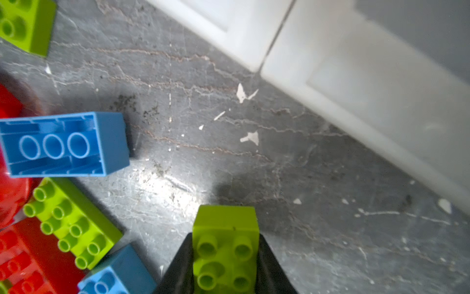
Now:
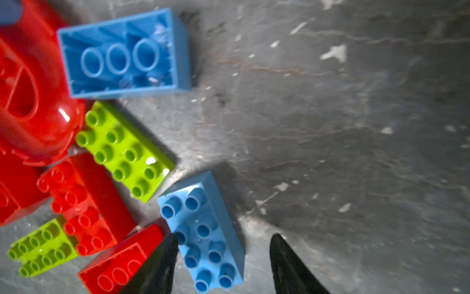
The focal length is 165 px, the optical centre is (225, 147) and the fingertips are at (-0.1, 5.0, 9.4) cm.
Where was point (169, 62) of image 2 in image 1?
[98, 154]
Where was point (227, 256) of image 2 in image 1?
out of view
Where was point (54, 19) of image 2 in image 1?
[2, 100]
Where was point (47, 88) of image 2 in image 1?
out of view
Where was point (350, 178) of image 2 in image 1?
[274, 240]
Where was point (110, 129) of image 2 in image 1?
[57, 206]
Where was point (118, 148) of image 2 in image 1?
[65, 220]
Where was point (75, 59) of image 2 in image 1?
[13, 144]
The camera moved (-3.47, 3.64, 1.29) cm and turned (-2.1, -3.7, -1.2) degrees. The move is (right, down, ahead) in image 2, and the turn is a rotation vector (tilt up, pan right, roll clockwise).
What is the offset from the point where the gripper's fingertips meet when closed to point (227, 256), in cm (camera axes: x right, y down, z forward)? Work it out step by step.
Match in image 1: out of view, so can't triangulate
Estimated depth ≈ 9.8 cm
Right of the camera ≈ 0.1 cm
Down from the camera ≈ 6.1 cm
From the fingertips = (right, down, depth) − fingertips = (0.1, 6.1, 9.8) − (-0.1, 5.0, 9.4) = (0.2, 1.1, 0.4) cm
Would the fingertips close on that exact spot? maybe
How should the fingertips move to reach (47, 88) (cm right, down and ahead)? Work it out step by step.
Match in image 1: out of view, so can't triangulate
Estimated depth ≈ 10.7 cm
Right of the camera ≈ -11.6 cm
Down from the camera ≈ -3.6 cm
From the fingertips = (right, down, depth) − fingertips = (-11.6, -3.6, 10.7) − (-0.1, 5.0, 9.4) = (-11.5, -8.6, 1.3) cm
Would the fingertips close on that exact spot? no
